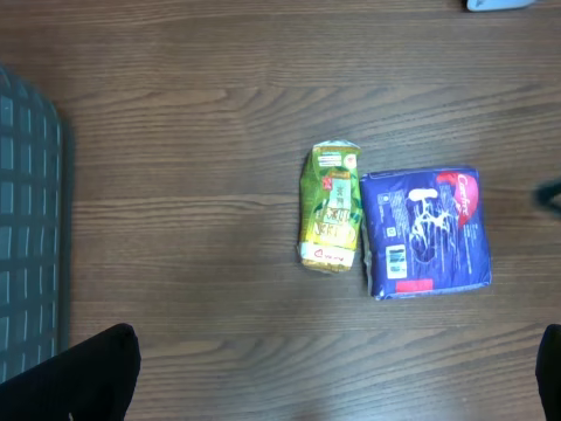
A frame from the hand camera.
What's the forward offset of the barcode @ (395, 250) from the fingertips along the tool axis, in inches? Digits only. 9.9
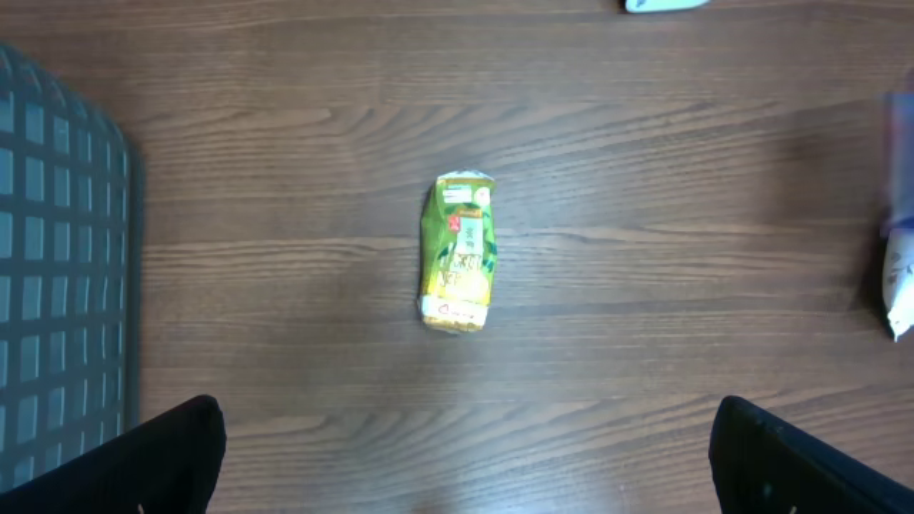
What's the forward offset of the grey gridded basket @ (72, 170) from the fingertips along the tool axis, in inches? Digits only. 9.9
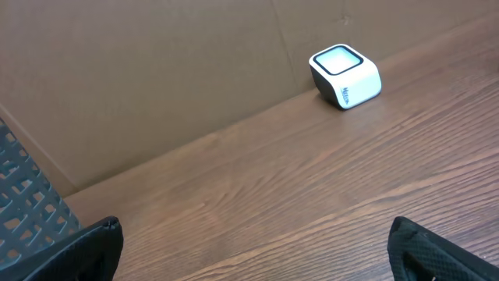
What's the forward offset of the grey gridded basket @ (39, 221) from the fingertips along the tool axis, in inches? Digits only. 6.2
